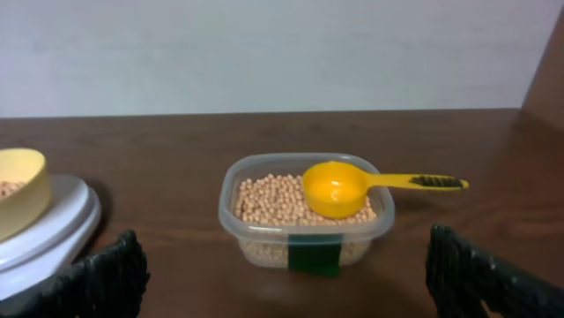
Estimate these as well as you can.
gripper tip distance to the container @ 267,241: 0.143 m.
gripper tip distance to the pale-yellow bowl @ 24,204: 0.294 m.
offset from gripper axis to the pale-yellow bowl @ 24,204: Left by 0.240 m, then down by 0.079 m.
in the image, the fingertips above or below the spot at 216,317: Above.
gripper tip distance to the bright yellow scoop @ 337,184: 0.211 m.
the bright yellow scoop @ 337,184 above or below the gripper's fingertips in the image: Above.
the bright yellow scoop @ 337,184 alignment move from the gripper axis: Right by 0.060 m, then down by 0.077 m.
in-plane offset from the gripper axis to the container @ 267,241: Left by 0.010 m, then down by 0.088 m.
